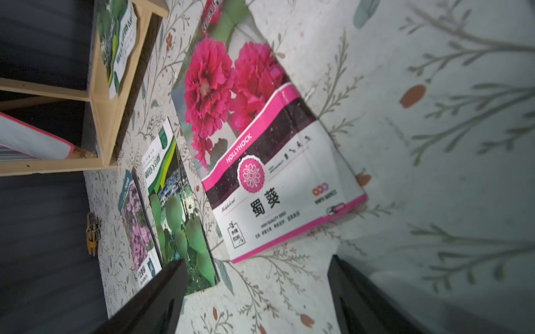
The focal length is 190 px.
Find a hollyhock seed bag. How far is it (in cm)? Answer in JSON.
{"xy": [279, 182], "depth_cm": 11.8}
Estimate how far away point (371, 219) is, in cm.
8.6
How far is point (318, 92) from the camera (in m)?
0.099
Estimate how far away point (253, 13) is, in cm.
12.6
